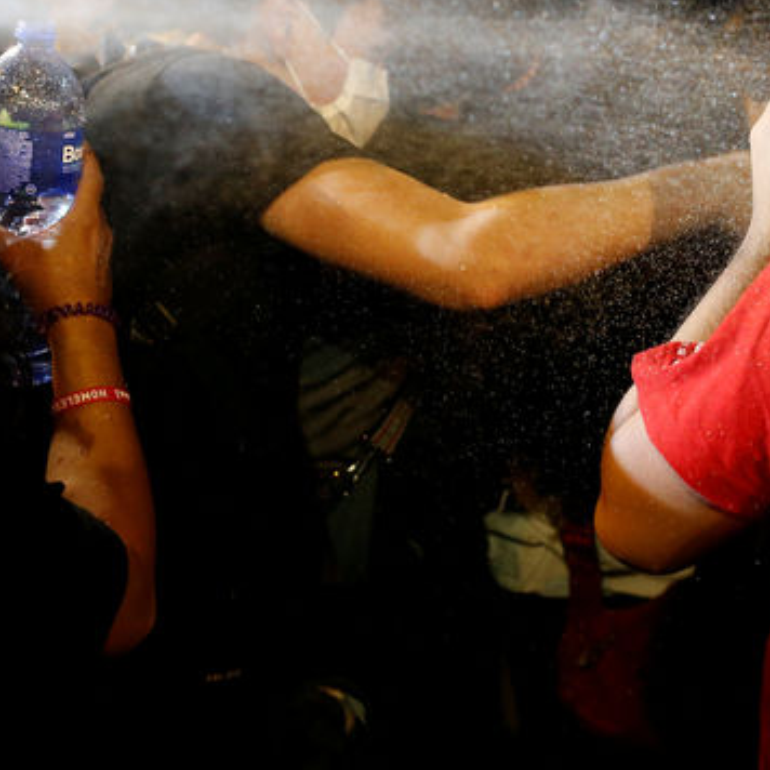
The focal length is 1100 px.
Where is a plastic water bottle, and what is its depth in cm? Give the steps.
Location: (24, 165)
Edge pixels: (20, 381), (33, 27)
Size in pixels = √((33 − 20)² + (381 − 27)²) = 354 px
Real size ≈ 26.0 cm
Depth = focal length × real size ÷ size in pixels = 1100 × 26.0 ÷ 354 = 80.8 cm
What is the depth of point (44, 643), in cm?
56.2
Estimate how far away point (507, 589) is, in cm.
111.5
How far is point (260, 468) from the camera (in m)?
0.930
